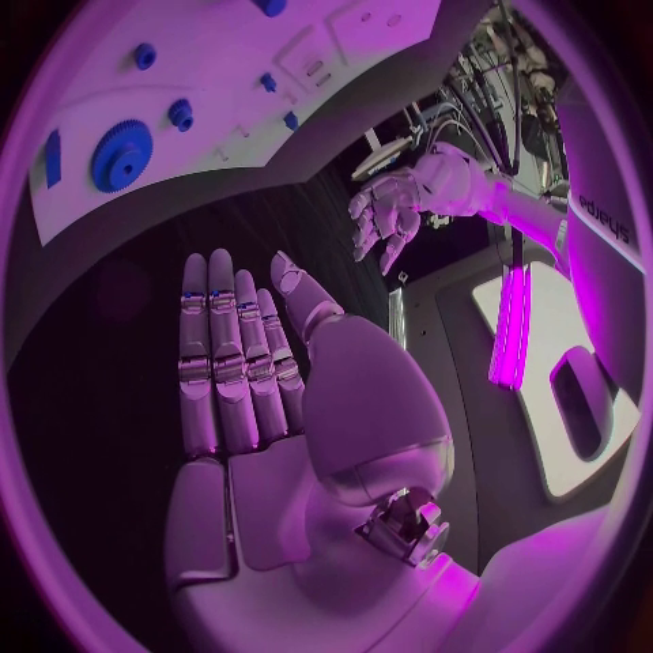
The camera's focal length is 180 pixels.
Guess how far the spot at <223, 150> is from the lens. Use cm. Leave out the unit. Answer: 20.2
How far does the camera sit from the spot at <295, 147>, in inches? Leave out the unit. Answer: 14.7
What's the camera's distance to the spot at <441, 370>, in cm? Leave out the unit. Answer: 164.4
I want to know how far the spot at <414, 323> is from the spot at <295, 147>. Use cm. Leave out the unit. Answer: 236.6
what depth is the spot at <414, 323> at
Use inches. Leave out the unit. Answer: 90.8
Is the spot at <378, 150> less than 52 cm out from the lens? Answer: No.
